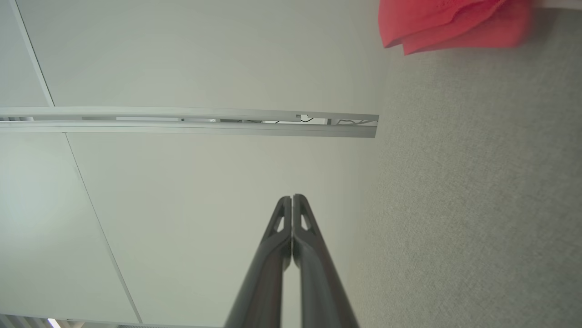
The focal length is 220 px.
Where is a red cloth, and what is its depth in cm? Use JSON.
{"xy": [421, 15], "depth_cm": 15.7}
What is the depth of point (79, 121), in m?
0.68
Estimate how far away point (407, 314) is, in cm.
24.0
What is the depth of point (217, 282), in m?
0.93
